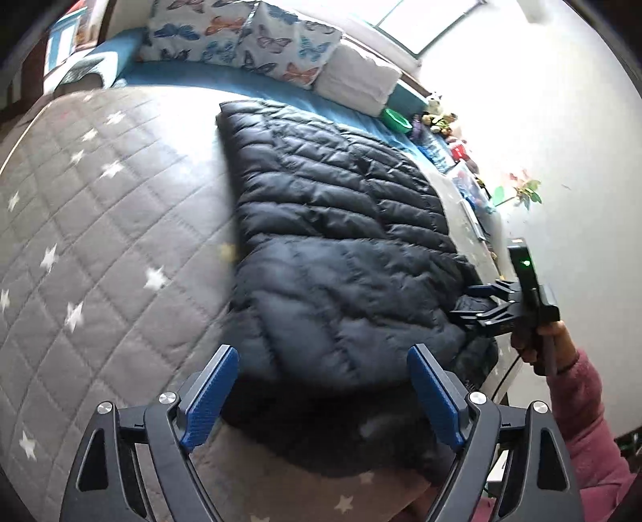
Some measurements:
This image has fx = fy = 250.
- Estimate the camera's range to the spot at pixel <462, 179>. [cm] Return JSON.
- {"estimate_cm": 160.3}
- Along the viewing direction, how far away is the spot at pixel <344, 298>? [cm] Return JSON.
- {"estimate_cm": 20.1}
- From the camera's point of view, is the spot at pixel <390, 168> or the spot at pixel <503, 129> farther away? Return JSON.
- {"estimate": "spot at pixel <503, 129>"}
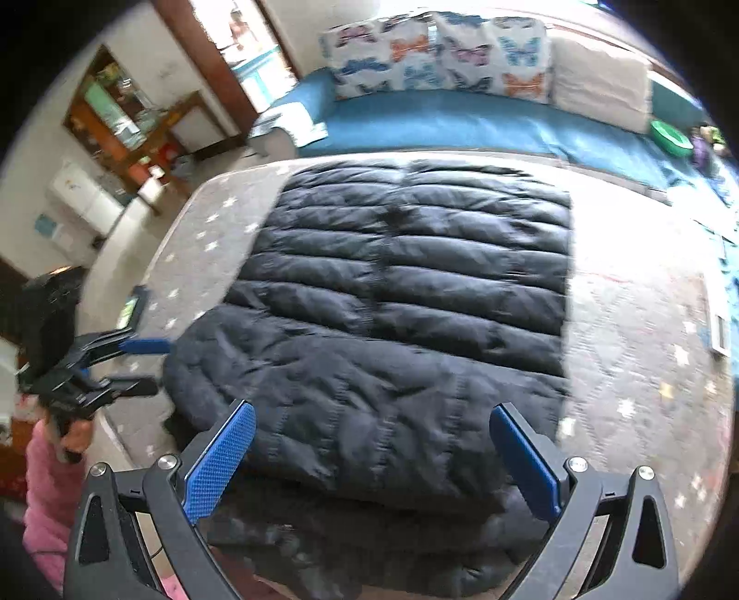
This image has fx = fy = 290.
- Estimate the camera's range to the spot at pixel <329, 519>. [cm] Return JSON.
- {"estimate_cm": 18.9}
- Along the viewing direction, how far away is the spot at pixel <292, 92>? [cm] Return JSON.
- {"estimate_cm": 114.3}
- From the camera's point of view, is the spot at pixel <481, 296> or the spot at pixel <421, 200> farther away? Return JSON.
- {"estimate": "spot at pixel <421, 200>"}
